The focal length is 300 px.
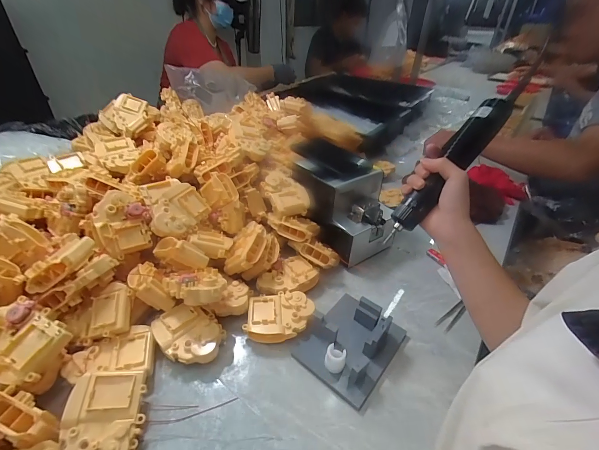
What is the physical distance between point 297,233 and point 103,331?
1.011 feet

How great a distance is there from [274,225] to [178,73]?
0.73 m

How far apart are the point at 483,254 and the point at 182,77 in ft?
3.27

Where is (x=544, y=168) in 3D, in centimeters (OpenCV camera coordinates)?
(60.0, -13.7, 72.5)

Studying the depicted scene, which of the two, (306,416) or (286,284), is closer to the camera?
(306,416)

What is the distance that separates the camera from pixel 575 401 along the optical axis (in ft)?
0.56

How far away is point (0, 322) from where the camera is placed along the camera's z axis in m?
0.34

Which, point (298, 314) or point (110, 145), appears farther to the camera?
point (110, 145)

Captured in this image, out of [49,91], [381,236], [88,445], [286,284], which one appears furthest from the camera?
[49,91]

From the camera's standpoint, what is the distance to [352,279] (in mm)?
529

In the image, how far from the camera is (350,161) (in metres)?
0.73

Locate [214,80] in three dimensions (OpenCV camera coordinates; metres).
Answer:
(-0.294, -0.500, 1.031)

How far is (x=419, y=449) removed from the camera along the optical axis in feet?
1.08

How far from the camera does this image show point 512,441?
0.591 feet

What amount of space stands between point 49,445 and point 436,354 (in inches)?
18.17

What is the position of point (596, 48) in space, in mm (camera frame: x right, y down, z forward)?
(783, -465, 781)

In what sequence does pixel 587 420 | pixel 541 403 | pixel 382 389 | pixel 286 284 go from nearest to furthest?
pixel 587 420 → pixel 541 403 → pixel 382 389 → pixel 286 284

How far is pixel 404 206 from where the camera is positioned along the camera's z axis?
0.38 m

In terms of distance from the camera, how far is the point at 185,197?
1.594 feet

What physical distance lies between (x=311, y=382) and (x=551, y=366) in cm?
26.2

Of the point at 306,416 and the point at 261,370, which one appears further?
the point at 261,370

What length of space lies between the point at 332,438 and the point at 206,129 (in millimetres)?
643

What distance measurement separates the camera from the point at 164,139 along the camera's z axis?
62.9 centimetres
